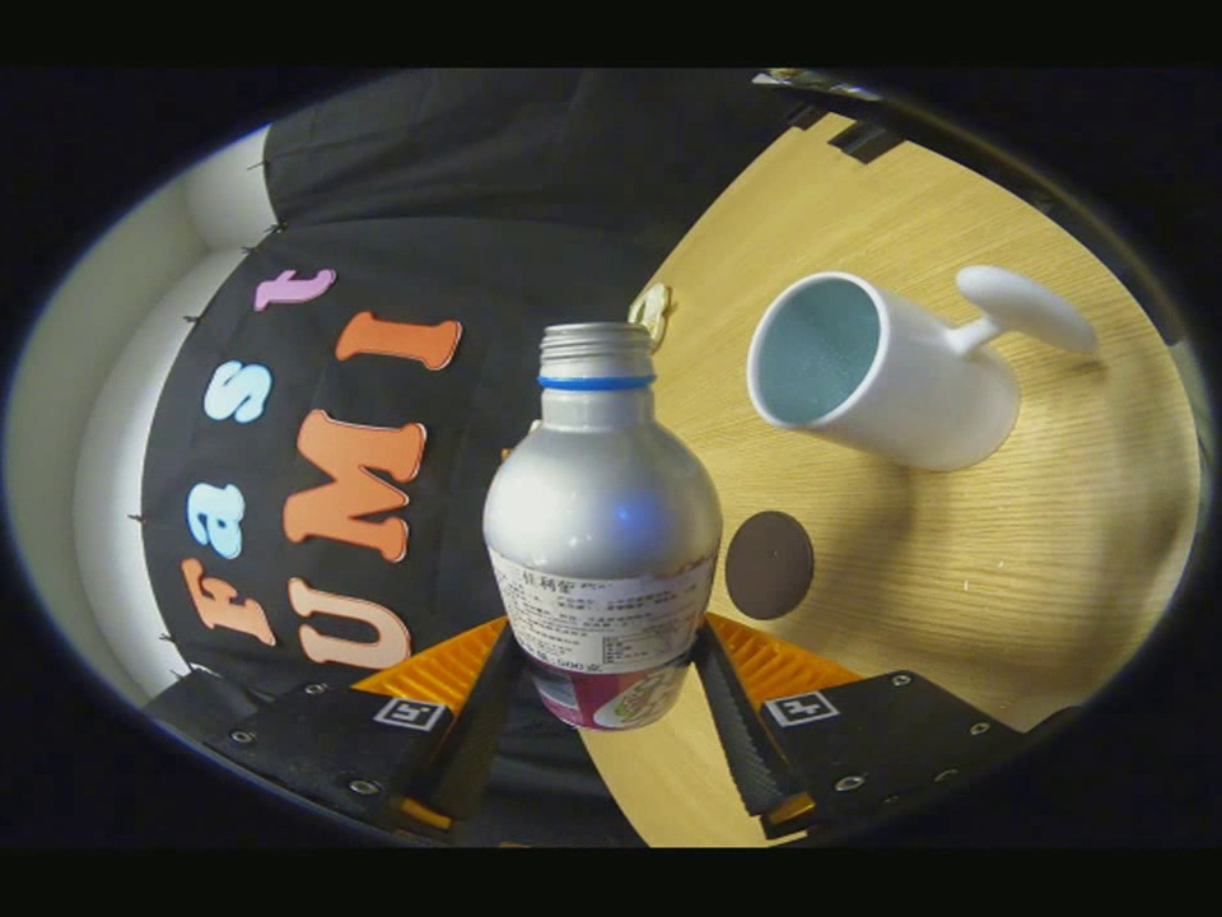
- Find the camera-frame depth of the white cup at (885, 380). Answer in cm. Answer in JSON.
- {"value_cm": 8.1}
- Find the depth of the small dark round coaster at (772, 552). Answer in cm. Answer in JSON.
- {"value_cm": 22.3}
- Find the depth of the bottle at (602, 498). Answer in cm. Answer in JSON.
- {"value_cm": 8.9}
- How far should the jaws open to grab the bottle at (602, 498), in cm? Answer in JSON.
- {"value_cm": 5.8}
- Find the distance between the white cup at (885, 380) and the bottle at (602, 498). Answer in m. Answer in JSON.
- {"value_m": 0.077}
